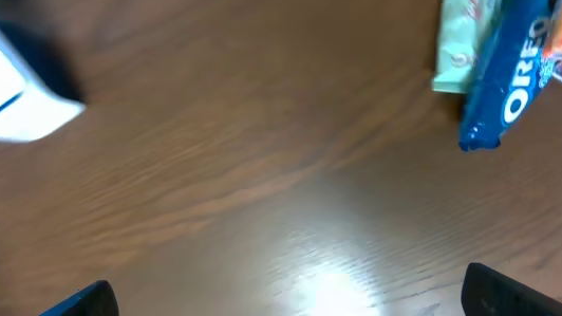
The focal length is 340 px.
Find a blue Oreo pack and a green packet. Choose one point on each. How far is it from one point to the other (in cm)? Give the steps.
Blue Oreo pack: pixel (510, 76), depth ≈ 28.1 cm
Green packet: pixel (470, 5), depth ≈ 29.1 cm
Difference in the image plane ≈ 6.9 cm
Depth difference = 29.1 - 28.1 = 1.0 cm
Total distance = √(difference in the image plane² + depth difference²) = √(6.9² + 1.0²) = 7.0 cm
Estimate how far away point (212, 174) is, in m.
0.40
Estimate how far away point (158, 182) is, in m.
0.41
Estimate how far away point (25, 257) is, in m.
0.47
